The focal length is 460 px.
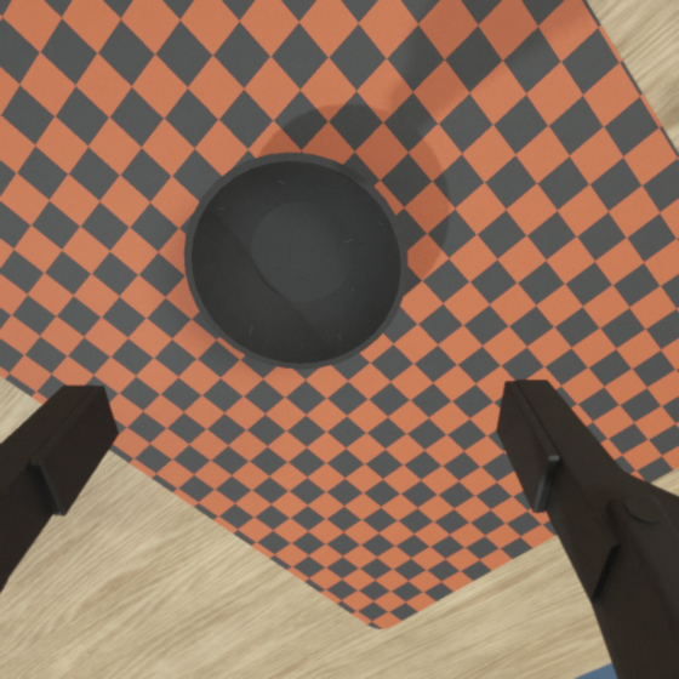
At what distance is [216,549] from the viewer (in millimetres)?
301

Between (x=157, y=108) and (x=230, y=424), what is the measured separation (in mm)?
158

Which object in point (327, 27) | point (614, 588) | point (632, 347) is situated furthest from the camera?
point (632, 347)

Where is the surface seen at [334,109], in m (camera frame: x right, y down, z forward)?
(-0.002, -0.093, 0.185)

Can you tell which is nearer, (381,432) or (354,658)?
(381,432)

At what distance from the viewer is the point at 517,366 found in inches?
9.29

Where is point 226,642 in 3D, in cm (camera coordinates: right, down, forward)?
(-8.5, 22.8, 34.5)

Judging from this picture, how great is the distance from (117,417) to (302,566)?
0.509ft

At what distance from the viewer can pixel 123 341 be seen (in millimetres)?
233

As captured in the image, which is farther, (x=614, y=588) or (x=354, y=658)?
(x=354, y=658)

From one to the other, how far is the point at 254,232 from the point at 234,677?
359 millimetres

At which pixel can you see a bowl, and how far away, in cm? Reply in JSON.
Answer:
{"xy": [296, 261], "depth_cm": 20.9}

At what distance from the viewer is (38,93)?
184 millimetres

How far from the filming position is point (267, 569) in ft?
1.013

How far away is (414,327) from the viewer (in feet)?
0.746

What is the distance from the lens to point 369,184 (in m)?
0.168

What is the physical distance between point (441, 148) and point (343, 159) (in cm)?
4.1

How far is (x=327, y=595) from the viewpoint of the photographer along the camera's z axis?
319 mm
